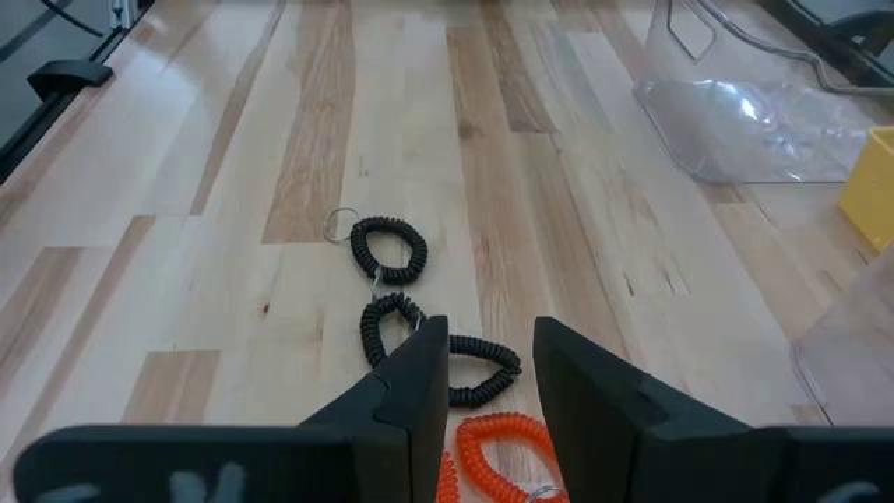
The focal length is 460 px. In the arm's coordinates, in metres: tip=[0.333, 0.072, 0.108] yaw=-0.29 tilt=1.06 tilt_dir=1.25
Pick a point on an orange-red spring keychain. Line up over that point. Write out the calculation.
Orange-red spring keychain: at (507, 425)
Where the gripper would land: (456, 470)
Gap right in the picture ≈ 0.024 m
Gap up in the picture ≈ 0.020 m
Picture right, in the arm's axes = (cos(yaw), sin(yaw)) = (cos(-0.29), sin(-0.29)) = (0.958, -0.286)
Picture up, in the arm's axes = (-sin(yaw), cos(yaw)) = (0.286, 0.958)
Move = gap right × picture right + gap up × picture up = 0.024 × (0.958, -0.286) + 0.020 × (0.286, 0.958) = (0.029, 0.012) m
Goal = tip + move = (0.333, 0.072) + (0.029, 0.012) = (0.362, 0.084) m
Distance to move = √(0.029² + 0.012²) = 0.031 m
Lined up already (within 0.02 m)? 0.031 ≥ 0.02, so no
